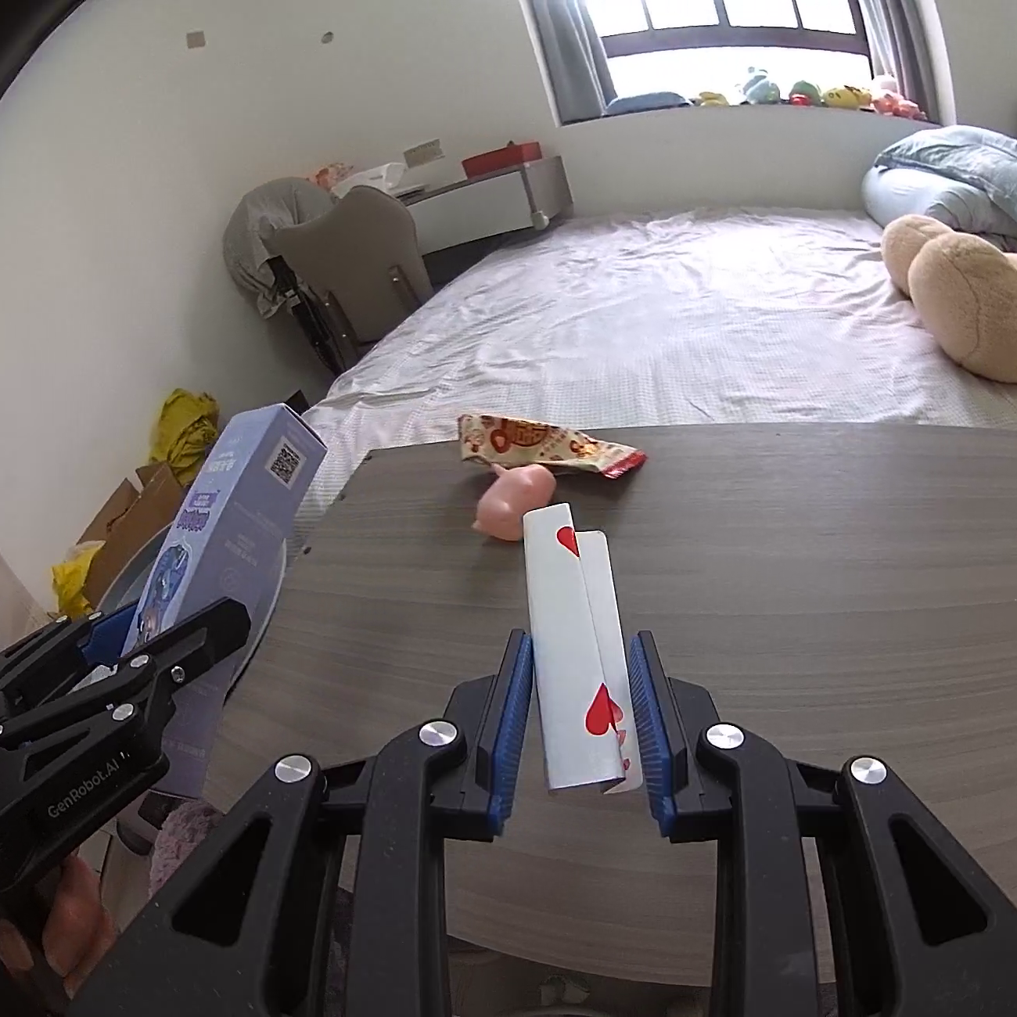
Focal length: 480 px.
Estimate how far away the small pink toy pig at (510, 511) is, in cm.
26.7
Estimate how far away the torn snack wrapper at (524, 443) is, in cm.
30.1
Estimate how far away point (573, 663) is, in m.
0.113
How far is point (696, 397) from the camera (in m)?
0.507
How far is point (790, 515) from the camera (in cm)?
24.2
